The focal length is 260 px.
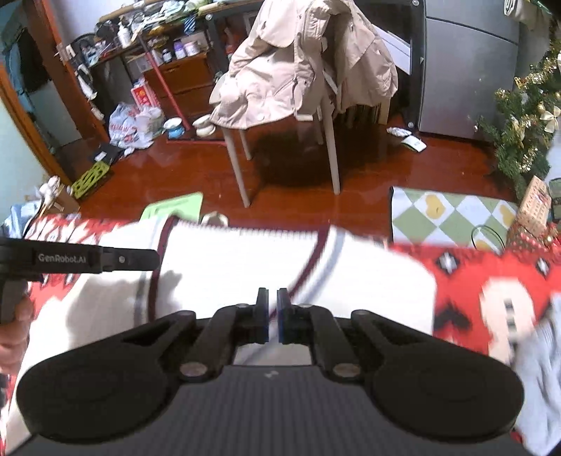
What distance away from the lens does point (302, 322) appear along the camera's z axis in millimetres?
91

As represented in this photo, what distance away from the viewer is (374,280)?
0.188 m

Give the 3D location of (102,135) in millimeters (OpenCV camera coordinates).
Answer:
(-1363, -777, 1676)

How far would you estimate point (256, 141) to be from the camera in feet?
4.247

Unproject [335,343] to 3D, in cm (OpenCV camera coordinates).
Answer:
(1.8, 3.1, 6.7)

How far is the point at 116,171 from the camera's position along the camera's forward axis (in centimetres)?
149.6

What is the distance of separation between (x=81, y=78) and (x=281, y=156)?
1.643 metres

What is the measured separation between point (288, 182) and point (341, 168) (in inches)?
9.17

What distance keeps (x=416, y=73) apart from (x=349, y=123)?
44.8 centimetres

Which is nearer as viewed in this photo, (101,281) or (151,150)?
(101,281)

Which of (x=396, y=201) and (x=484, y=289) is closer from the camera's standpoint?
(x=484, y=289)

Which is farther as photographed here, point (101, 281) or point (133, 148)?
point (133, 148)

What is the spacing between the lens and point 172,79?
4.314 feet

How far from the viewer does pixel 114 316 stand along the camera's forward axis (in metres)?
0.211

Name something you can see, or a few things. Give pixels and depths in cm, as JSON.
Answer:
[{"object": "red patterned blanket", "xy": [491, 280], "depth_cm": 16.6}]

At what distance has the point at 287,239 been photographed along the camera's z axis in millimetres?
236

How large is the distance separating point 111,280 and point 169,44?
1.600m

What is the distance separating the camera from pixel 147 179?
1.325 metres
